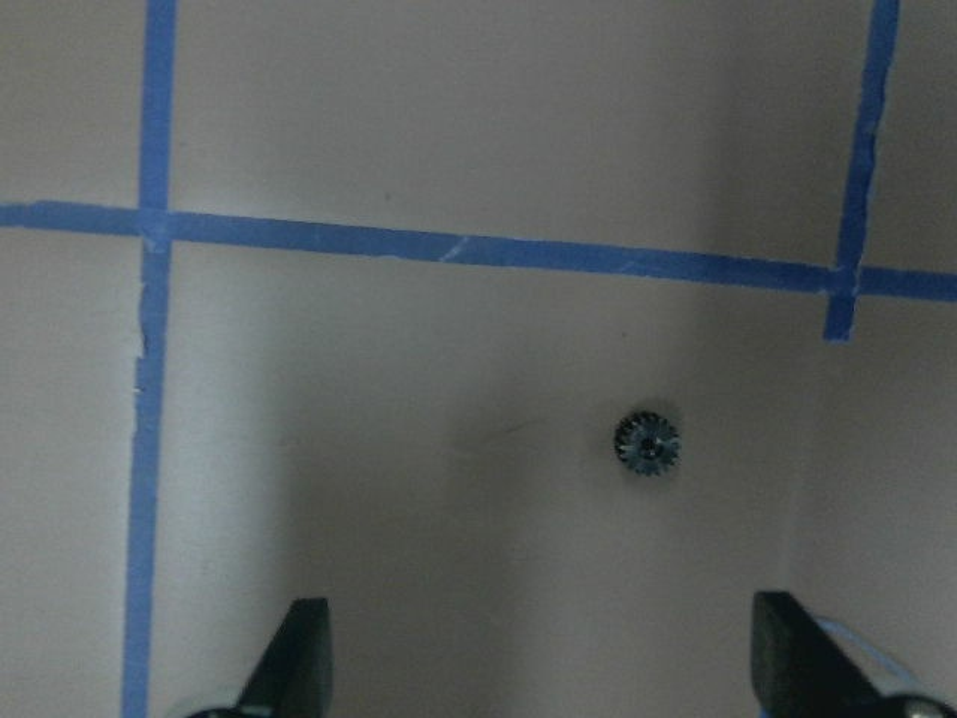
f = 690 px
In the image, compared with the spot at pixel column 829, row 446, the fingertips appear lower.
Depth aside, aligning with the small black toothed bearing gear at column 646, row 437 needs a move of 5 cm to the right and 2 cm up.
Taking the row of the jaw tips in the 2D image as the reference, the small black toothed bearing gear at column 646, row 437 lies above it.
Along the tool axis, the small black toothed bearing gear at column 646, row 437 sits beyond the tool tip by 9 cm.
